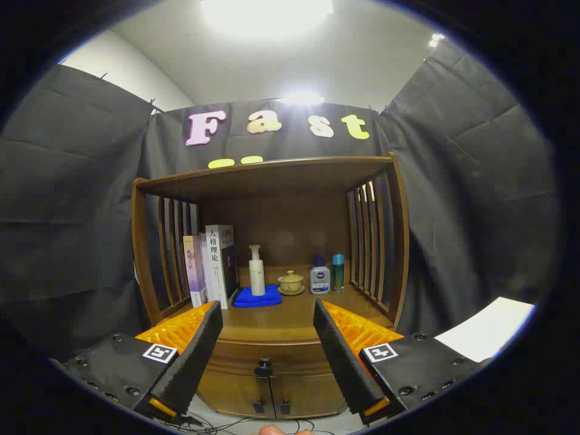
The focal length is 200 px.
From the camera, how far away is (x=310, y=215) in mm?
675

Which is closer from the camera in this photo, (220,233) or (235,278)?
(220,233)

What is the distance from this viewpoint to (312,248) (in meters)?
0.664

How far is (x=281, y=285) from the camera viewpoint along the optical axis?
1.846 ft

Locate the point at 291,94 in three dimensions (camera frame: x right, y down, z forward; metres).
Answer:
(0.068, -1.891, 2.168)

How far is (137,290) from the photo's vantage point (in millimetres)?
694

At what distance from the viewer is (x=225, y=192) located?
52.2cm

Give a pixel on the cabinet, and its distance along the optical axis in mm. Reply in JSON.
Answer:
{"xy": [267, 339], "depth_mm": 315}

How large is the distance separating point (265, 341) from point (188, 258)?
0.983ft

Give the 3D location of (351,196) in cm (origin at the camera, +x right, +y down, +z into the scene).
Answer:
(20.7, -8.3, 64.2)

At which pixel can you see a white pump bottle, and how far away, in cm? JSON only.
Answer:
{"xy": [257, 271], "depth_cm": 55.0}

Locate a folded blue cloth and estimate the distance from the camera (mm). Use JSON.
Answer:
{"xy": [251, 301], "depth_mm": 483}

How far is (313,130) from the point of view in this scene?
1.210 metres

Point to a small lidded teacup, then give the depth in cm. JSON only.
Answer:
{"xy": [290, 283], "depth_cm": 55.3}

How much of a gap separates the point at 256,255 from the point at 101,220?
30.68 inches

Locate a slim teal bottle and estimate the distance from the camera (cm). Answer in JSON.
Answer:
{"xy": [338, 273], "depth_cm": 56.7}

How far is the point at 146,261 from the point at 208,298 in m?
0.225

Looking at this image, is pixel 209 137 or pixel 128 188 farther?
pixel 209 137

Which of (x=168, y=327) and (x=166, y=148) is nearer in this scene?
(x=168, y=327)

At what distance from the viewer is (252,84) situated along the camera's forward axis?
6.558ft

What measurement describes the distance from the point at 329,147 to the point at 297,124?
0.911 feet

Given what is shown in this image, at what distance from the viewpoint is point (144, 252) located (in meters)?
0.337
